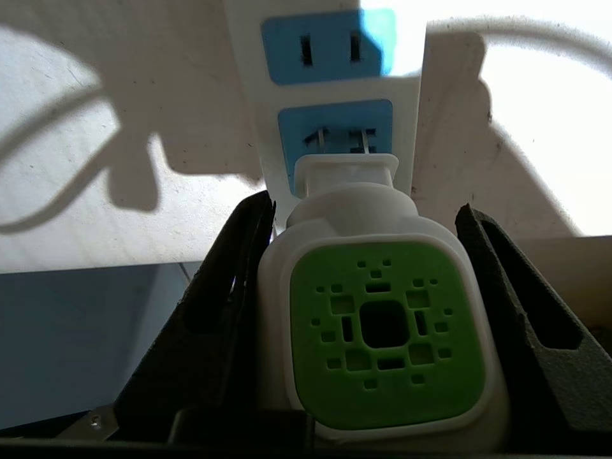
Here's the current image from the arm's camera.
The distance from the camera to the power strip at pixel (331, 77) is 115 mm.
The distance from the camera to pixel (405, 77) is 115 mm.
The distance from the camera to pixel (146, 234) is 189 mm.
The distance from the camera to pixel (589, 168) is 170 mm.
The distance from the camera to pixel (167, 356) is 76 mm.
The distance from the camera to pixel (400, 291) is 78 mm.
